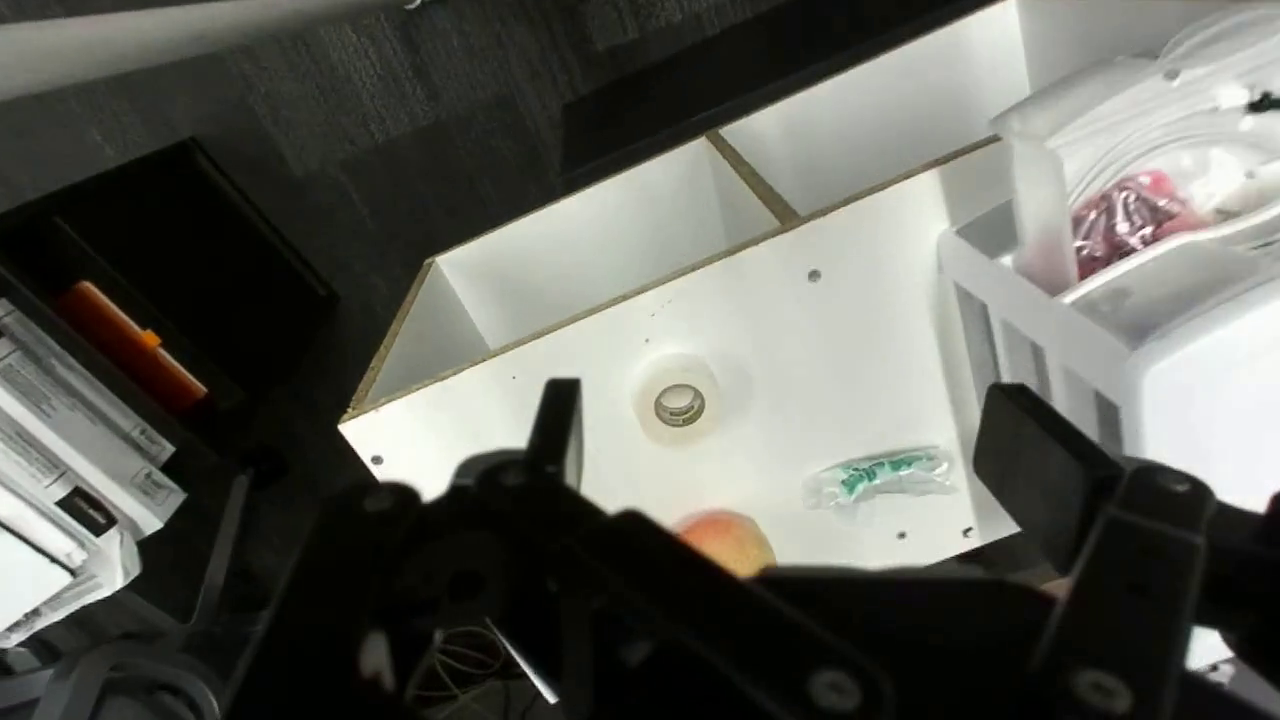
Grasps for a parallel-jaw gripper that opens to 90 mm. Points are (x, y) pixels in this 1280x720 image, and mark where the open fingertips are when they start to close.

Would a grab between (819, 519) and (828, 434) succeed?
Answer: No

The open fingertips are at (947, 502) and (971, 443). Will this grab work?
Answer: No

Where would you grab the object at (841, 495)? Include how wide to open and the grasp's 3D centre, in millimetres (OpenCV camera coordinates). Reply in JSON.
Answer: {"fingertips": [[821, 481], [952, 456]], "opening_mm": 90, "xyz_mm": [166, 71, 498]}

